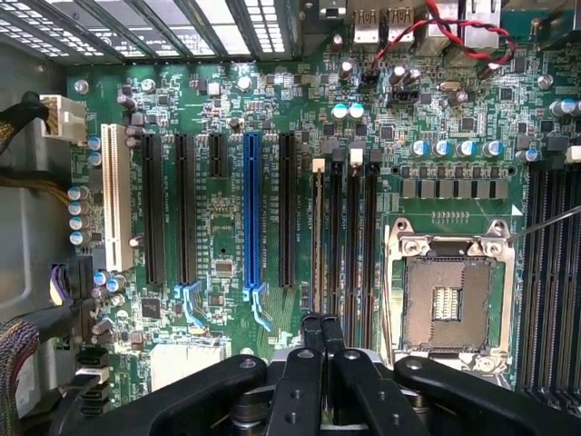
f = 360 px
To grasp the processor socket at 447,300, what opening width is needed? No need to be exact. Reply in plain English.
5 centimetres
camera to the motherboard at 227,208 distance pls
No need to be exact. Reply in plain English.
I'd estimate 22 centimetres.
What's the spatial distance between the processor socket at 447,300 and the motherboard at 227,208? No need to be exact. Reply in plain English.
Best guess: 14 centimetres.
